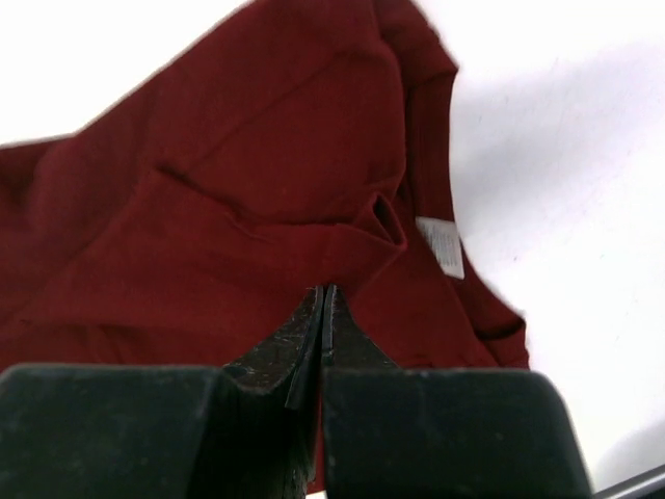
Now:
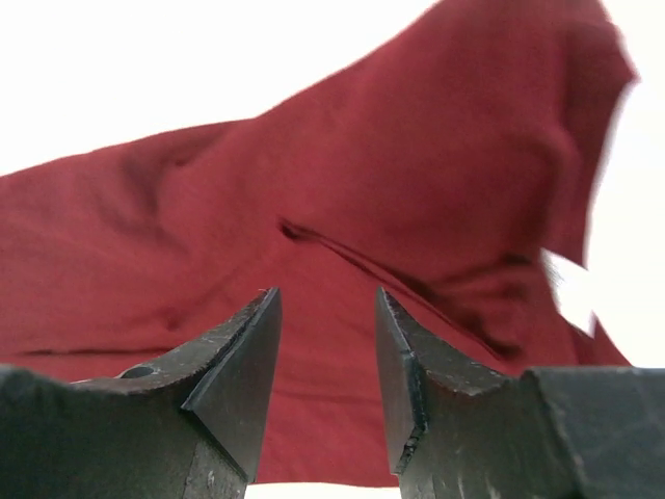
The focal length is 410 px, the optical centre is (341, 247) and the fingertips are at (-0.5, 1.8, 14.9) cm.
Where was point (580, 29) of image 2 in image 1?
[399, 24]
